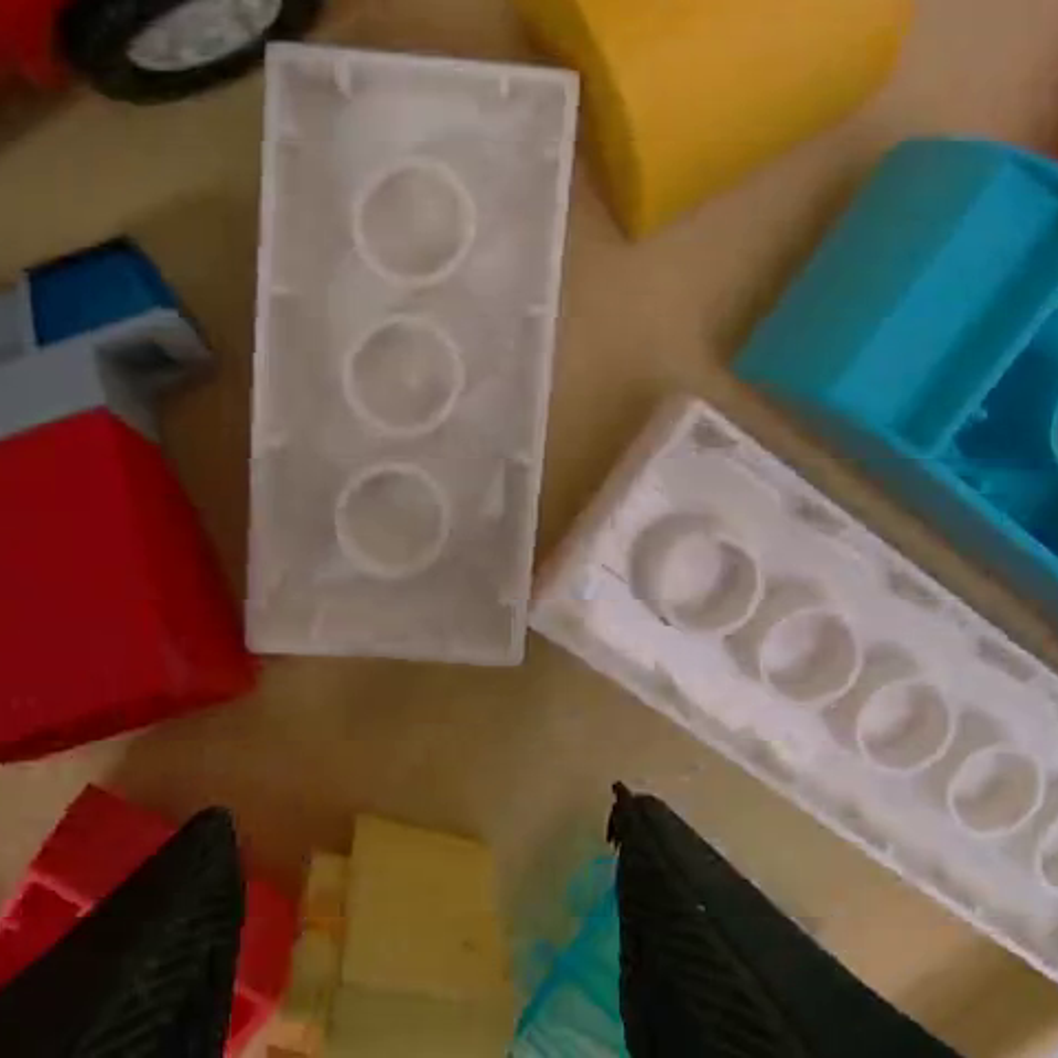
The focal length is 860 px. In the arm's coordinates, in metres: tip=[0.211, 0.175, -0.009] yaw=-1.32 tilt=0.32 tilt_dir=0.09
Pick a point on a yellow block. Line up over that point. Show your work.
Yellow block: at (422, 909)
Where the gripper would land: (422, 770)
Error right in the picture ≈ -0.002 m
Error up in the picture ≈ -0.010 m
Picture right, in the arm's axes = (cos(yaw), sin(yaw)) = (cos(-1.32), sin(-1.32)) = (0.248, -0.969)
Picture up, in the arm's axes = (-sin(yaw), cos(yaw)) = (0.969, 0.248)
Move = error right · picture right + error up · picture up = -0.002 · (0.248, -0.969) + (-0.010) · (0.969, 0.248) = (-0.010, -0.001) m
New position = tip + move = (0.211, 0.175) + (-0.010, -0.001) = (0.201, 0.174) m
Distance to move = √((-0.010)² + (-0.001)²) = 0.010 m
Lined up already (within 0.02 m)? 0.010 < 0.02, so yes
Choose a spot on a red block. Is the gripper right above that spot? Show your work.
Red block: at (23, 585)
Where the gripper would land: (422, 770)
Error right in the picture ≈ -0.039 m
Error up in the picture ≈ 0.032 m
Picture right, in the arm's axes = (cos(yaw), sin(yaw)) = (cos(-1.32), sin(-1.32)) = (0.248, -0.969)
Picture up, in the arm's axes = (-sin(yaw), cos(yaw)) = (0.969, 0.248)
Move = error right · picture right + error up · picture up = -0.039 · (0.248, -0.969) + 0.032 · (0.969, 0.248) = (0.021, 0.046) m
New position = tip + move = (0.211, 0.175) + (0.021, 0.046) = (0.232, 0.221) m
Distance to move = √(0.021² + 0.046²) = 0.051 m
Lined up (within 0.02 m)? 0.051 ≥ 0.02, so no
